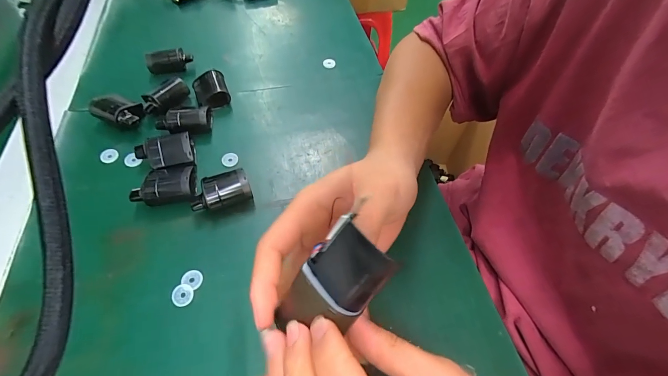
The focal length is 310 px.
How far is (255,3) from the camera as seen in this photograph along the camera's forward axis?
522 mm

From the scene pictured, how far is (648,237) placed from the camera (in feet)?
0.65

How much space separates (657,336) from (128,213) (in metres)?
0.43

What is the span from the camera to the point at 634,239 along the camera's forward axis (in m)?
0.20

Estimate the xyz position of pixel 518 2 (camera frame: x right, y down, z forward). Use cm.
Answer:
(15.0, -15.1, 25.3)

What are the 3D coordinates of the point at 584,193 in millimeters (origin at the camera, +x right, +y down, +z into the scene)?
(182, 4, 226)

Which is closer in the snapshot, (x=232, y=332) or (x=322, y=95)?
(x=232, y=332)

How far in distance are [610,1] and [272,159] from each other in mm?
294

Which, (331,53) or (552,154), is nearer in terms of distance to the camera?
(552,154)

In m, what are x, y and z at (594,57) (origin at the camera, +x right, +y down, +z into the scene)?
(0.181, -0.091, 0.216)

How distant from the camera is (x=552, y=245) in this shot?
0.909ft

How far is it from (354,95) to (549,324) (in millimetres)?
318

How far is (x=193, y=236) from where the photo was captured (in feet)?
0.93

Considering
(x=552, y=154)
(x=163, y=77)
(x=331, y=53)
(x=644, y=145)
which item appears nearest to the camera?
(x=644, y=145)

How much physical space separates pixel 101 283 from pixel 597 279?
1.291 feet

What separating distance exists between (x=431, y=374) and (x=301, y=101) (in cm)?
32.3

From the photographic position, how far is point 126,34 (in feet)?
1.38

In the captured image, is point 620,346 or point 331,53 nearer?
point 620,346

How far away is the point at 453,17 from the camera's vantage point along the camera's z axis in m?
0.32

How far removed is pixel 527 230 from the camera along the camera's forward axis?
30.2 cm

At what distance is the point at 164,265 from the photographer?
26.6 cm

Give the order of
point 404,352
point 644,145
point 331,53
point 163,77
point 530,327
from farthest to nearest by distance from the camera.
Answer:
point 331,53 → point 163,77 → point 530,327 → point 644,145 → point 404,352

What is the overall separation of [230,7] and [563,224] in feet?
1.82
